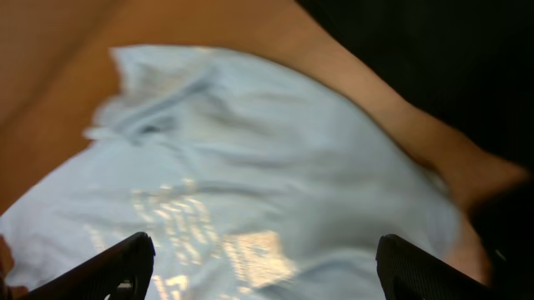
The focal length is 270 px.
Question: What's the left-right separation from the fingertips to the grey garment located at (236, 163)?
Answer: 30 millimeters to the left

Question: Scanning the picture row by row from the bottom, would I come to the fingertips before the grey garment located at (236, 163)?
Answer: yes

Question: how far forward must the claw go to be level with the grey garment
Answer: 180 millimeters

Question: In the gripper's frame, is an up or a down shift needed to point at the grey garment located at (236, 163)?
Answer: down

